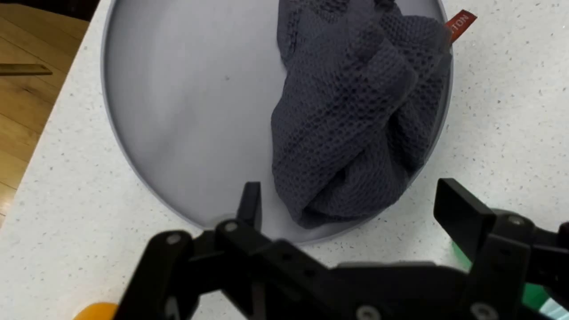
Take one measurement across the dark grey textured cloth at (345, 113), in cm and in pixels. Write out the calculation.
True size ~ 12.1 cm
Edge pixels: (274, 109), (434, 120)
Apparent size = sqrt((434 - 274)**2 + (120 - 109)**2) = 160 px
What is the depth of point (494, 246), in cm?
9.0
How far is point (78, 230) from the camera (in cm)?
28.6
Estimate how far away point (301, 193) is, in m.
0.227
